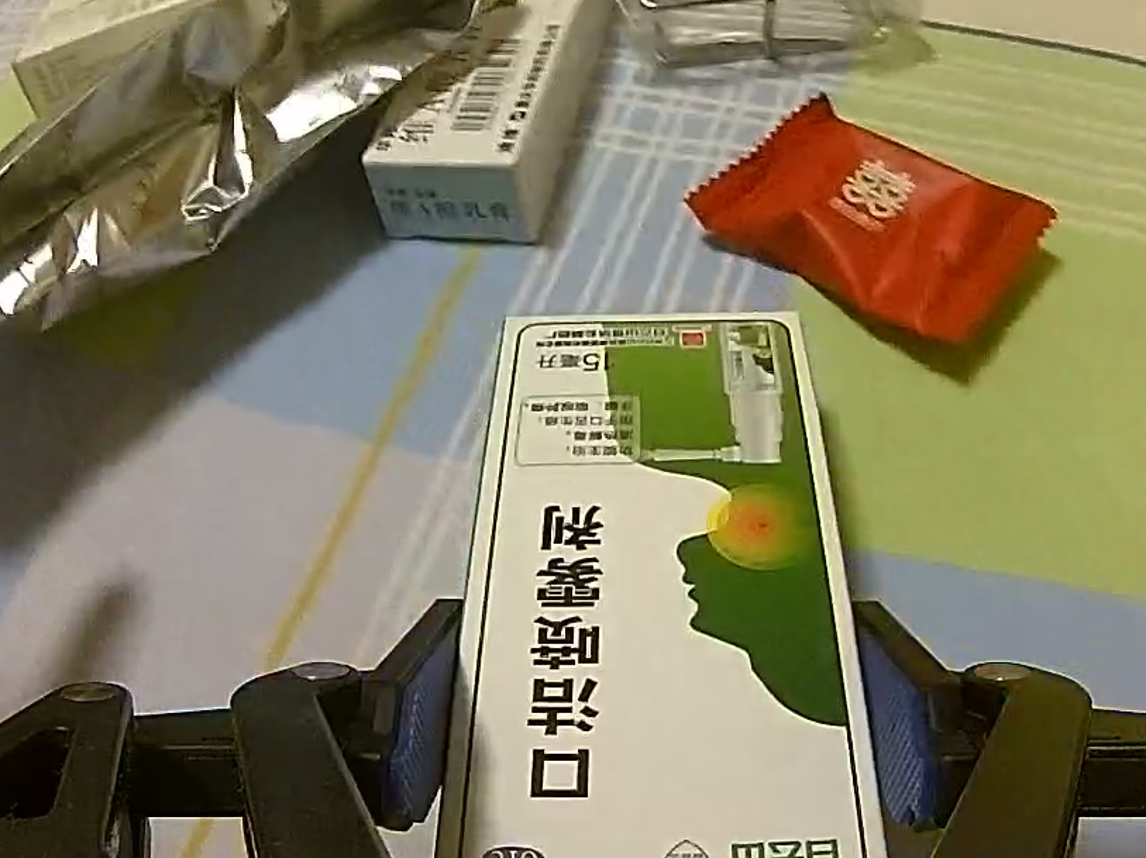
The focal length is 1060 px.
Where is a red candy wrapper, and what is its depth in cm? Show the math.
Location: (923, 245)
Endpoints: (744, 157), (1011, 285)
Apparent size = √((1011 - 744)² + (285 - 157)²) = 296 px
True size ≈ 6.8 cm
Depth = focal length · true size / apparent size = 1060 · 6.8 / 296 = 24.4 cm
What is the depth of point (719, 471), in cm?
13.4
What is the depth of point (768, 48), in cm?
28.2
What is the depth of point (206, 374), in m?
0.234
